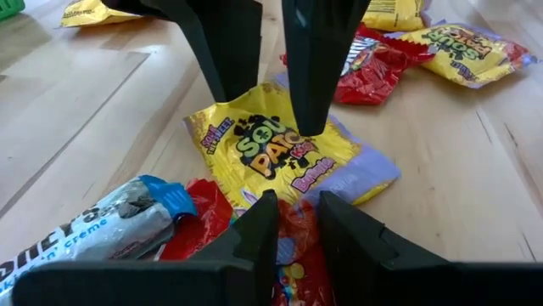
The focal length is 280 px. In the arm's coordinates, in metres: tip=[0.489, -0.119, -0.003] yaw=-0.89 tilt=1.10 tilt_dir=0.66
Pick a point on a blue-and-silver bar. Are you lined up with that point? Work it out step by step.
Blue-and-silver bar: pixel (94, 224)
Going straight down, the gripper lands at: (299, 203)
Error right in the image ≈ -0.071 m
Error up in the image ≈ -0.015 m
Image right, in the arm's axes = (cos(yaw), sin(yaw)) = (cos(-0.89), sin(-0.89)) = (0.629, -0.777)
Image up, in the arm's axes = (-sin(yaw), cos(yaw)) = (0.777, 0.629)
Move = error right × image right + error up × image up = -0.071 × (0.629, -0.777) + (-0.015) × (0.777, 0.629) = (-0.056, 0.046) m
Target = tip + move = (0.489, -0.119) + (-0.056, 0.046) = (0.433, -0.073) m
Distance to move = √((-0.056)² + 0.046²) = 0.072 m
Lined up (within 0.02 m)? 0.072 ≥ 0.02, so no
